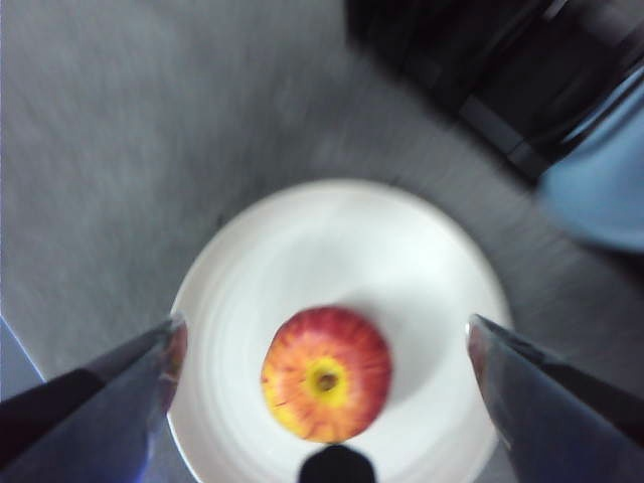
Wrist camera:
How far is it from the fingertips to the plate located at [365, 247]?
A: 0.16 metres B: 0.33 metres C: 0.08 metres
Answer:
A
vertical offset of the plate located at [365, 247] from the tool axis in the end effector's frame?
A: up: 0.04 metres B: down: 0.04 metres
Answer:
B
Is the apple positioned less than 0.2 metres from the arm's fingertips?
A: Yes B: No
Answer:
A
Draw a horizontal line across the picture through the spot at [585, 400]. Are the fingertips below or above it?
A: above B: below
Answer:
A
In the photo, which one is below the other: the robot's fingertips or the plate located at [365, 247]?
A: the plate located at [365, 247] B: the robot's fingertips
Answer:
B
